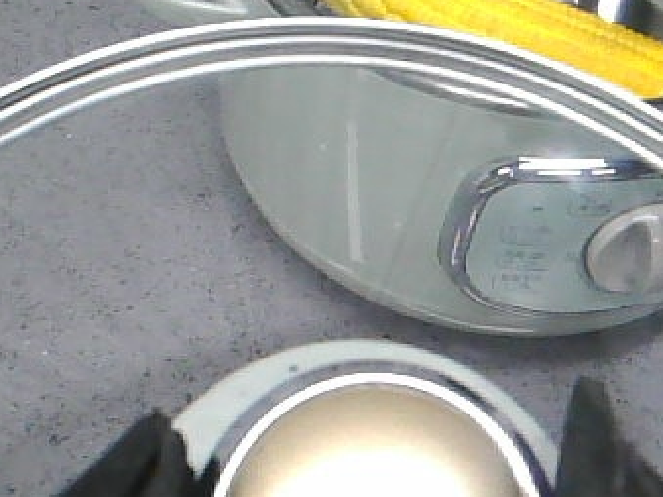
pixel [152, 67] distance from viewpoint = 177 mm
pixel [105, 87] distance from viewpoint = 176 mm
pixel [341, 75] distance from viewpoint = 300 mm
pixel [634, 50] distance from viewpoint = 367 mm
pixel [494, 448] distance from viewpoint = 111 mm
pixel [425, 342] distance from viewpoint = 389 mm
